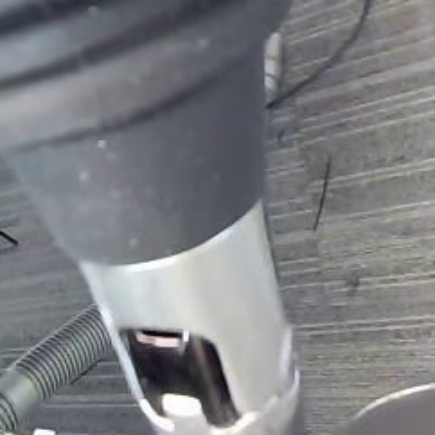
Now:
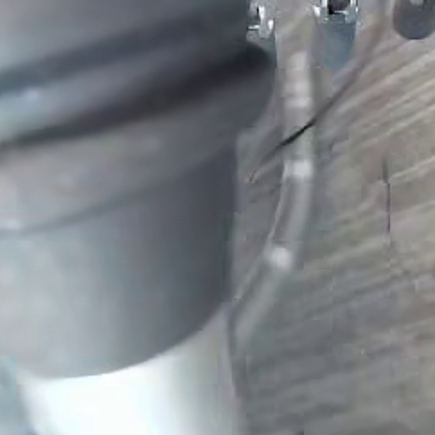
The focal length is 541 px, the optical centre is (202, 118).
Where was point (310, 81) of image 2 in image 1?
[277, 64]
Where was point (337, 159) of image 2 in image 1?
[284, 148]
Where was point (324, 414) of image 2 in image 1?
hidden
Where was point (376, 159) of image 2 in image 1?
[322, 158]
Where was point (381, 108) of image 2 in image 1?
[339, 111]
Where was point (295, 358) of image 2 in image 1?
hidden
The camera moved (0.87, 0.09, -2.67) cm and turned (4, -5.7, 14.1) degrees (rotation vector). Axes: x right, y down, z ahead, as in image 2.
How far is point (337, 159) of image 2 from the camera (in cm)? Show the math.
Same point in image 1: (284, 148)
Lens distortion: small
With the camera's turn undone = (284, 148) rotated by (-4, 5.7, -14.1) degrees = (350, 159)
Disparity in x = 350 - 337 = 13 px
Pixels from centre = 350 - 202 = 148 px
Depth = (focal length * move right - pixels from centre * move ahead) / disparity = (541 * 0.87 - 148 * (-2.67)) / 13 = (470.67 - (-395.16)) / 13 = 865.83 / 13 = 66.6 cm
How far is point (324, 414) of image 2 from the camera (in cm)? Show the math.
Same point in image 1: hidden, so can't triangulate
Depth by eye: about 62.1 cm
